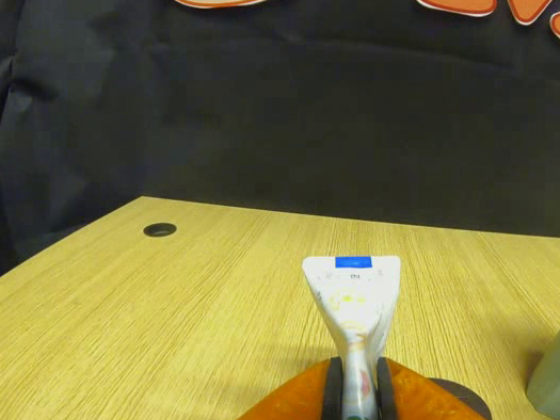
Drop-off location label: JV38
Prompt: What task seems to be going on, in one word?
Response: Grasping

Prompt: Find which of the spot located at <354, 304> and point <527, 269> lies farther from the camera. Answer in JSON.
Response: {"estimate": "point <527, 269>"}

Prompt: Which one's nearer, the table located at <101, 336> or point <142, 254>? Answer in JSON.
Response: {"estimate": "table located at <101, 336>"}

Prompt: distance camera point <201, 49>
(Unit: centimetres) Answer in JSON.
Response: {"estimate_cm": 51.3}

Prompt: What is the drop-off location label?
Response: The drop-off location label is JV38.

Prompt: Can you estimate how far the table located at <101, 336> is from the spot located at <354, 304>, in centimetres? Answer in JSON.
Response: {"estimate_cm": 23.6}

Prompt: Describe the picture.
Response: An orange and black gripper holds a mostly white object with a blue patch over a light wood-grain table, with a black covering behind it and part of a green object at the right edge.

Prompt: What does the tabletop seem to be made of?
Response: Light wood or wood laminate

